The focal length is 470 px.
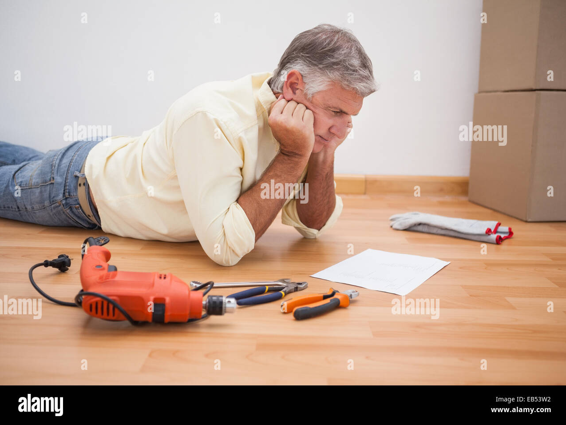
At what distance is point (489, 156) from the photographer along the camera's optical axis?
218 centimetres

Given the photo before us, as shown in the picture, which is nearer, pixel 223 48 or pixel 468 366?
pixel 468 366

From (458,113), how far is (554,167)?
0.62 metres

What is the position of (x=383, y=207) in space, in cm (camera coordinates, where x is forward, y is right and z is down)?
(217, 47, -2)

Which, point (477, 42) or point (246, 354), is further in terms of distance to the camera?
point (477, 42)

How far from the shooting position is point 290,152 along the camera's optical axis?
1261 millimetres

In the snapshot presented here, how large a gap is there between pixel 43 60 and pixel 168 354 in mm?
2078

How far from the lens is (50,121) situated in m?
2.39

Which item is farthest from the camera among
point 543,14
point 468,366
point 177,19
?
point 177,19

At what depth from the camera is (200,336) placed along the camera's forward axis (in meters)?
0.87

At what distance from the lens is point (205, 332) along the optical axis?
2.89 feet

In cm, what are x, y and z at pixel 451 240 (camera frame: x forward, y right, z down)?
(161, 58, 10)

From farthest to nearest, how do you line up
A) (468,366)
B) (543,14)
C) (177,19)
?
(177,19) > (543,14) > (468,366)

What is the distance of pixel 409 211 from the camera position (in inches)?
80.6

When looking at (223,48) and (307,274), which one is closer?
(307,274)

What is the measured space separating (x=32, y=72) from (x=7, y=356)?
1.98 meters

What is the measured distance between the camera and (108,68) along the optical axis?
2335mm

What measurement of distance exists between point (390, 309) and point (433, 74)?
5.51ft

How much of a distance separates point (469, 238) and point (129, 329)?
119cm

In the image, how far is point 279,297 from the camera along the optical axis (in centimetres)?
104

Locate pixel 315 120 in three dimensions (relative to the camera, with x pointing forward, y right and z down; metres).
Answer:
(1.26, 0.09, -0.25)

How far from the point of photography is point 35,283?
1103 millimetres

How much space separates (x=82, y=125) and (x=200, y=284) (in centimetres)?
167
